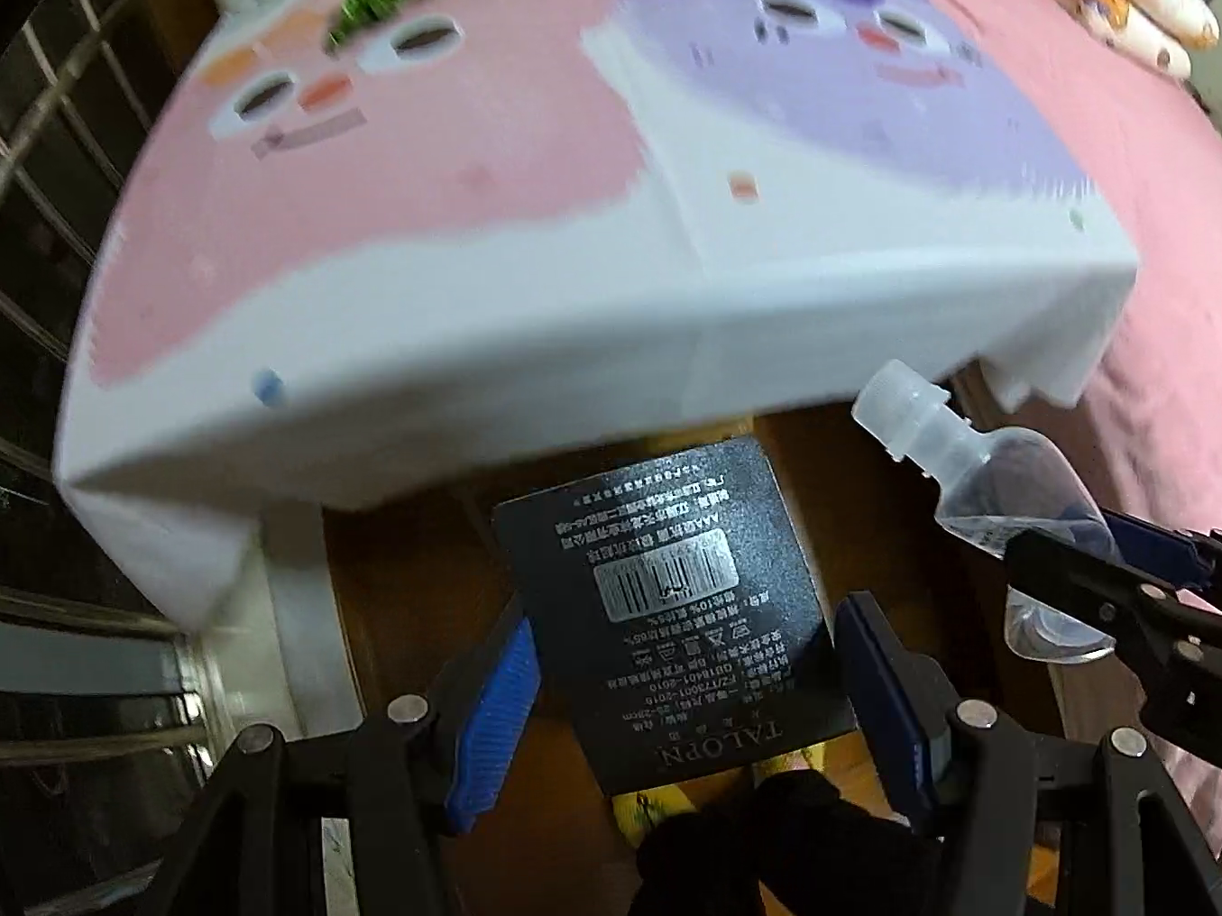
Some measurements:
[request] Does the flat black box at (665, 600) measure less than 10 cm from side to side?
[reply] yes
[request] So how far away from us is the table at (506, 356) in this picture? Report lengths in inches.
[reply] 7.8 in.
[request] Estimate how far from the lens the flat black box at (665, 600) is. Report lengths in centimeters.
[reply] About 10.5 cm from the camera.
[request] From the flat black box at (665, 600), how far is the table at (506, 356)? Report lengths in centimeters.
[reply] Close to 13.0 cm.
